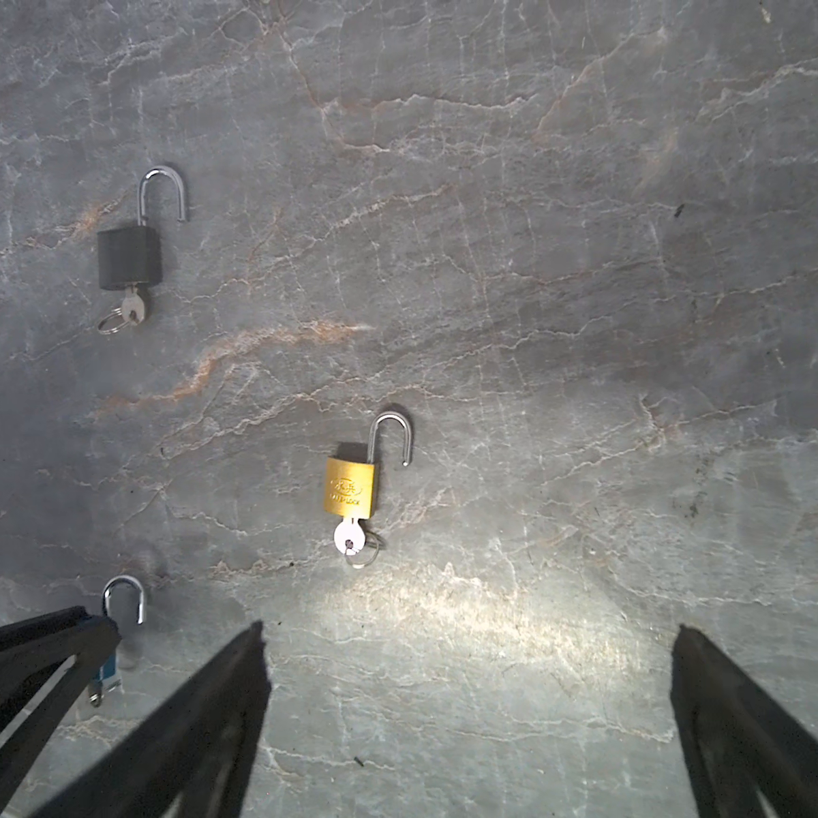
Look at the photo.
In the gripper's forward direction, the gap from the tips to the brass padlock located at column 349, row 478 measures 0.113 meters.
In the gripper's forward direction, the gap from the tips to the black padlock located at column 127, row 245 measures 0.190 meters.
Along its own axes, the gripper should go toward the black padlock located at column 127, row 245 by 0.177 meters to the left and 0.044 meters up.
To line up with the brass padlock located at column 349, row 478, the gripper must shift left.
